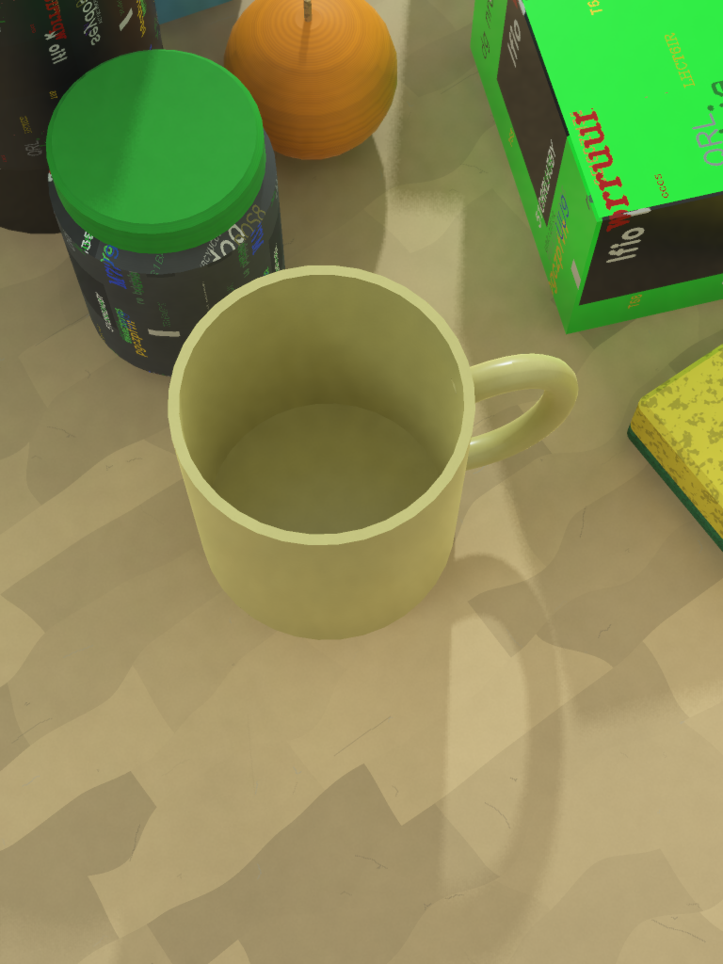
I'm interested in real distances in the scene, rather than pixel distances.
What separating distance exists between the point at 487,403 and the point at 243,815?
0.513 ft

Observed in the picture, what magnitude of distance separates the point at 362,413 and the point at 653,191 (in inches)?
4.65

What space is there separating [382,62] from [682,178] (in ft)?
0.375

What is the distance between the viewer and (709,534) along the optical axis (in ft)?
1.612

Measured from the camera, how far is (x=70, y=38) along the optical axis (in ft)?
1.466

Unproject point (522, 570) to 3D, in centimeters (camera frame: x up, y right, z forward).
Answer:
(-2.8, 5.1, 48.9)

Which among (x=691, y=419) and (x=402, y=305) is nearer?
(x=402, y=305)

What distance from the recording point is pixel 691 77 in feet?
1.540

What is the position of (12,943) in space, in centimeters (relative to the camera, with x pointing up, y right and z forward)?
(-13.4, -10.2, 44.7)

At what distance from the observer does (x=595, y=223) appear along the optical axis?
1.488 ft

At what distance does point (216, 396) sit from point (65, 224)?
0.067 m

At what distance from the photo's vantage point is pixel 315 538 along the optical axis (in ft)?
1.303

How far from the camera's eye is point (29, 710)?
0.472 m

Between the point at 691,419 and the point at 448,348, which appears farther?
the point at 691,419

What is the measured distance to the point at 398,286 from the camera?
0.424 meters

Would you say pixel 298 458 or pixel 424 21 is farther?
pixel 424 21

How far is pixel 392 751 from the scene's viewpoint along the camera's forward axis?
46.8 cm
